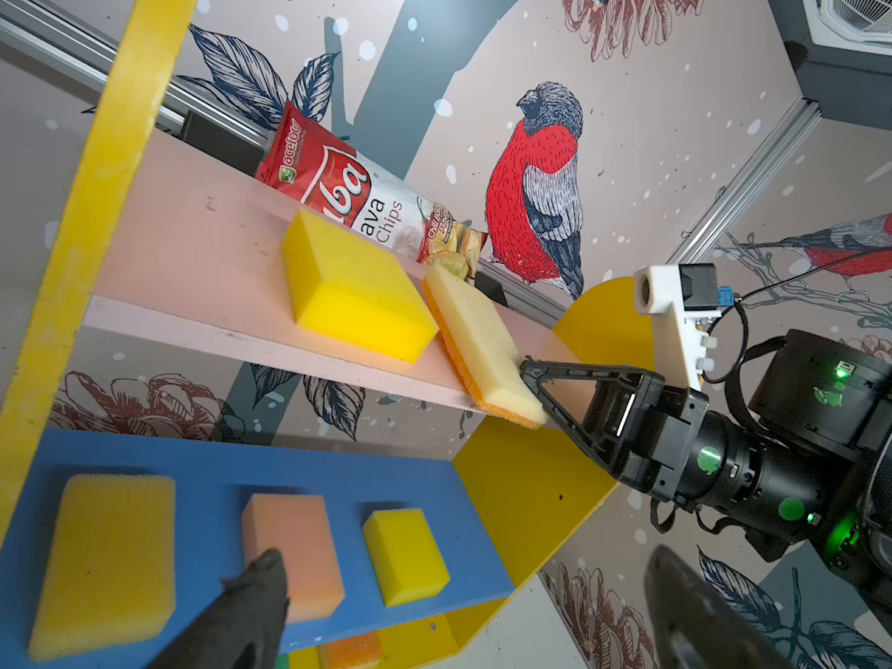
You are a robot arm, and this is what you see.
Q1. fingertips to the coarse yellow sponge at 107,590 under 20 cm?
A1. No

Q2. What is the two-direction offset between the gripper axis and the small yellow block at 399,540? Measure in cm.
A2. left: 6.6, then down: 30.2

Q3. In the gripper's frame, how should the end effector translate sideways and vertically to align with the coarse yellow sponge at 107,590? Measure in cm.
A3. left: 23.4, then down: 17.9

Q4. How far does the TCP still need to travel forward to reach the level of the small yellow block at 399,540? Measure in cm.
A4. 24.2

